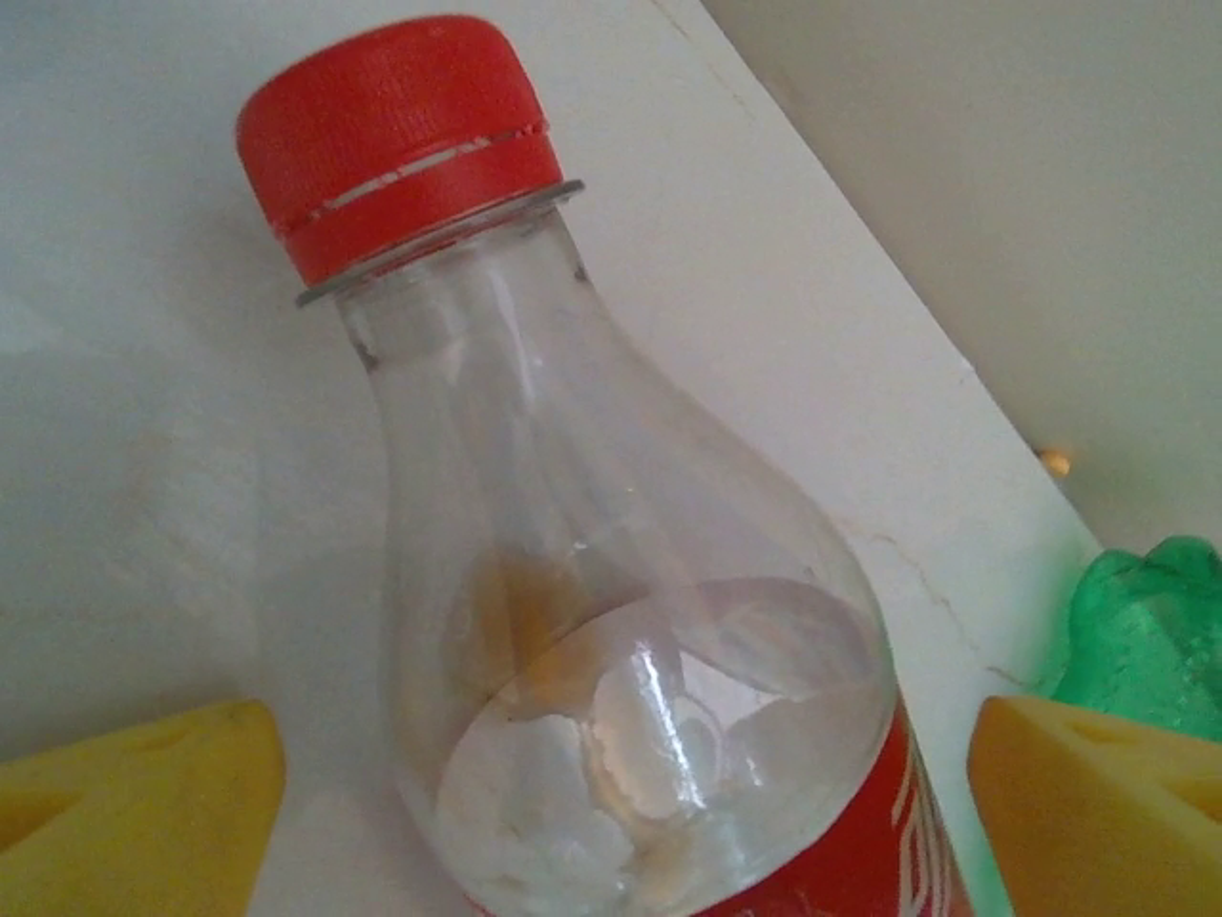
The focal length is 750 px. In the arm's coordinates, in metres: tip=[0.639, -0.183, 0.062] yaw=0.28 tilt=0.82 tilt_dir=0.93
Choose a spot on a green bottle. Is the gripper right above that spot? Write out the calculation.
Green bottle: pixel (1142, 612)
Where the gripper would land: (624, 737)
Error right in the picture ≈ 0.204 m
Error up in the picture ≈ -0.012 m (as if seen from straight overhead; perspective puts the point's pixel above the landing spot)
Picture right, in the arm's axes = (cos(yaw), sin(yaw)) = (cos(0.28), sin(0.28)) = (0.961, 0.276)
Picture up, in the arm's axes = (-sin(yaw), cos(yaw)) = (-0.276, 0.961)
Move = error right * picture right + error up * picture up = 0.204 * (0.961, 0.276) + (-0.012) * (-0.276, 0.961) = (0.199, 0.045) m
New position = tip + move = (0.639, -0.183) + (0.199, 0.045) = (0.838, -0.138) m
Length of the move = sqrt(0.199^2 + 0.045^2) = 0.204 m
Lined up (within 0.02 m)? 0.204 >= 0.02, so no
